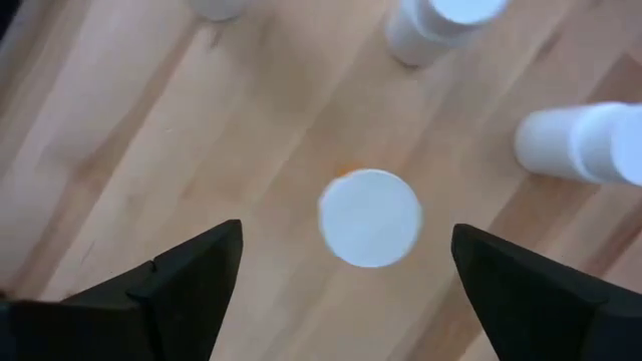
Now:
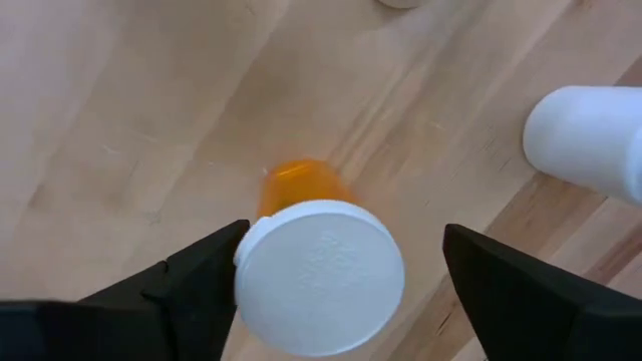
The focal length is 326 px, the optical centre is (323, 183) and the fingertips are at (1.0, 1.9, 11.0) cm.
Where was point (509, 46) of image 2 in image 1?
[495, 84]
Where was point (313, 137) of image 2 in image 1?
[365, 151]
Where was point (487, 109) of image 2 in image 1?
[484, 128]
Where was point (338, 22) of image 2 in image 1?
[377, 77]
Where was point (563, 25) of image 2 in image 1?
[534, 67]
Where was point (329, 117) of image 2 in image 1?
[376, 138]
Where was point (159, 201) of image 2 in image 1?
[260, 194]
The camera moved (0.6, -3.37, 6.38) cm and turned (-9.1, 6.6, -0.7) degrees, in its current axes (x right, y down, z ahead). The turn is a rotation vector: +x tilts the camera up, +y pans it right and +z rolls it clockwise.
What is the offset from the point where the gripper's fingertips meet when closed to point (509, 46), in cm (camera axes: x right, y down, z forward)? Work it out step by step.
Same point in image 1: (495, 84)
Lens distortion: small
Without the rotation = (495, 84) rotated by (9.1, -6.6, 0.7) degrees = (460, 33)
Shift in x = 460 - 509 = -49 px
Pixels from centre = 460 - 323 = 137 px
Depth = (focal length * move right - pixels from centre * move ahead) / shift = (326 * 0.6 - 137 * 6.38) / (-49) = (195.6 - 874.06) / (-49) = -678.46 / (-49) = 13.8 cm
Right of the camera ~ 8.0 cm
Down from the camera ~ -5.9 cm
Offset = (right, down, depth) - fingertips = (8.0, -5.9, 13.8) - (1.0, 1.9, 11.0) = (7.0, -7.8, 2.8) cm
Between the fingers? no
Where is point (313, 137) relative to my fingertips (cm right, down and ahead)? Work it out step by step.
Same point in image 1: (365, 151)
Lens distortion: small
Without the rotation = (365, 151) rotated by (9.1, -6.6, 0.7) degrees = (329, 98)
Shift in y = 98 - 137 = -39 px
Pixels from centre = 98 - 183 = -85 px
Depth = (focal length * move down - pixels from centre * move ahead) / shift = (326 * (-3.37) - (-85) * 6.38) / (-39) = (-1098.62 - (-542.3)) / (-39) = -556.32 / (-39) = 14.3 cm
Right of the camera = (x - centre x) * depth / focal length = (313 - 323) * 14.3 / 326 = -0.4 cm
Down from the camera = (y - centre y) * depth / focal length = (137 - 183) * 14.3 / 326 = -2.0 cm
Offset = (right, down, depth) - fingertips = (-0.4, -2.0, 14.3) - (1.0, 1.9, 11.0) = (-1.4, -3.9, 3.3) cm
Between the fingers? no
